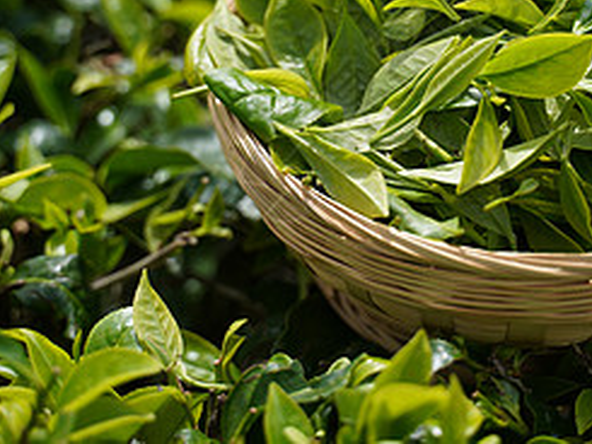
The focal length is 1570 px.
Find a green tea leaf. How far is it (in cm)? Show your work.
Location: (264, 104)
Edges: (206, 83), (329, 114)
Apparent size = √((329 - 206)² + (114 - 83)²) = 127 px
True size ≈ 5.2 cm
Distance = focal length · true size / apparent size = 1570 · 5.2 / 127 = 64.3 cm
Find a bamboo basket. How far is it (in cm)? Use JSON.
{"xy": [564, 281], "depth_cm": 58.2}
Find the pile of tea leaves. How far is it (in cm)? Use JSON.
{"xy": [511, 68], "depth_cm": 63.5}
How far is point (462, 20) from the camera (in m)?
0.686
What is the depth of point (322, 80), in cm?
68.3
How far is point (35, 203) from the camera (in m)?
0.714
